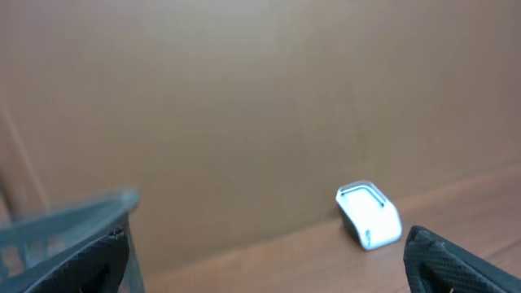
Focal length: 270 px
left or right the basket near (44,238): left
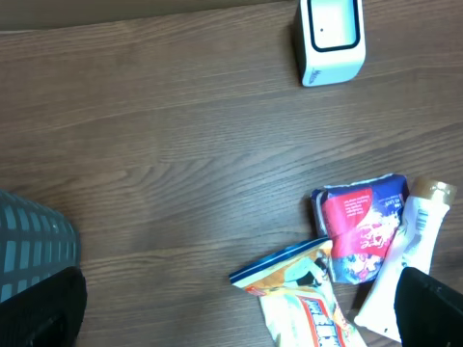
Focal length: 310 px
left or right the gold cap near (431,189): right
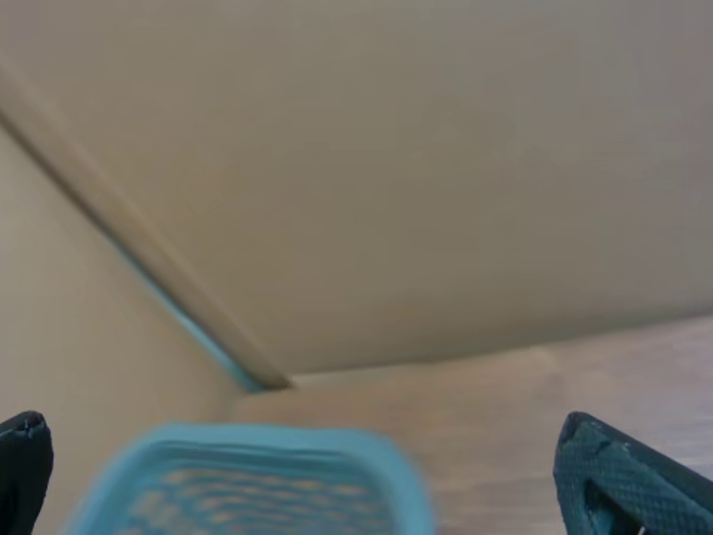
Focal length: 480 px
left or right the basket near (208,480): left
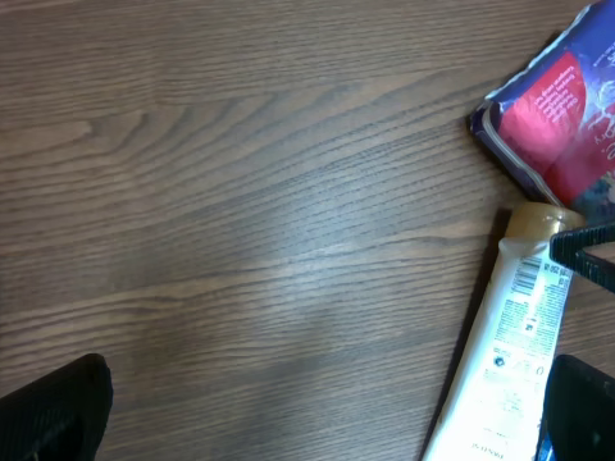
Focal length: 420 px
left or right the tube near (493,405): right
